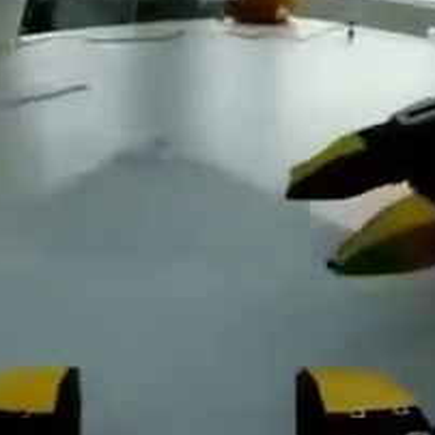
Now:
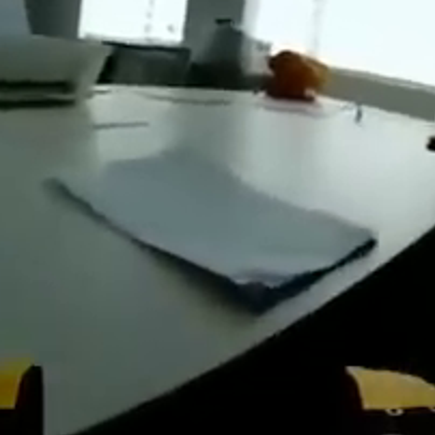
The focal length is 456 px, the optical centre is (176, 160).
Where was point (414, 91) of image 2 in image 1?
[402, 5]
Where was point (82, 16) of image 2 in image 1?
out of view
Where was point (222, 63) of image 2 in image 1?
out of view
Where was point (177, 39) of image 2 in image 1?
out of view
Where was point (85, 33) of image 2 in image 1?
out of view
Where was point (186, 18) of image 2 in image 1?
out of view
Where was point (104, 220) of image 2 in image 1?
out of view
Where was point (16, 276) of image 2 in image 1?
out of view
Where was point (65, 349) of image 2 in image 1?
out of view
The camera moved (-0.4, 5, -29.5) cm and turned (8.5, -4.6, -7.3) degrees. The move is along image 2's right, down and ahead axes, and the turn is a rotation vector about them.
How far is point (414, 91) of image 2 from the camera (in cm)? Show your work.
In image 1: (402, 5)
Lens distortion: too large to triangulate
Estimated depth ≈ 231.4 cm
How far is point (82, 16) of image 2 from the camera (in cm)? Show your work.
In image 1: out of view, so can't triangulate
Estimated depth ≈ 474.2 cm
